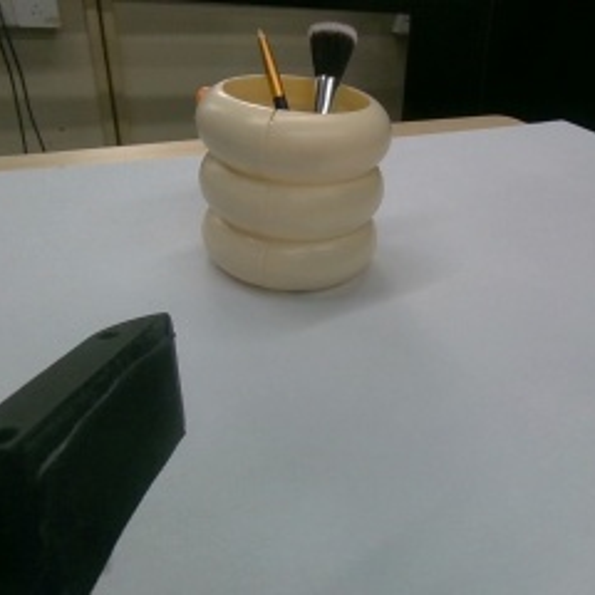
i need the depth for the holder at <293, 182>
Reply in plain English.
Looks like 263 mm.
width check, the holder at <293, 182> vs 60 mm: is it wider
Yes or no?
yes
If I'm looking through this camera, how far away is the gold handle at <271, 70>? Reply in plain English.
304 mm from the camera.
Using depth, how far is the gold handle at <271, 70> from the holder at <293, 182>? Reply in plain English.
Looks like 85 mm.
